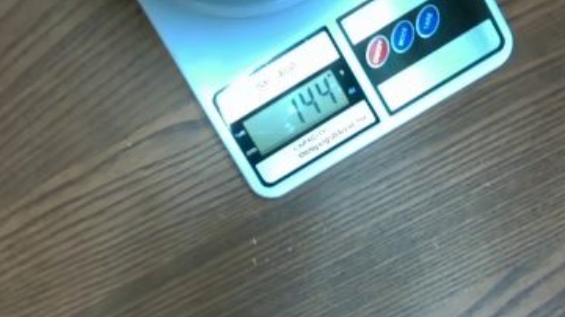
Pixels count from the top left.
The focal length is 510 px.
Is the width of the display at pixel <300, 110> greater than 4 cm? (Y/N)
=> N
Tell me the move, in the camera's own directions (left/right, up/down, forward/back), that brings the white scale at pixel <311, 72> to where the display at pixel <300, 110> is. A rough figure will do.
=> Left by 1 cm; down by 2 cm; forward by 0 cm
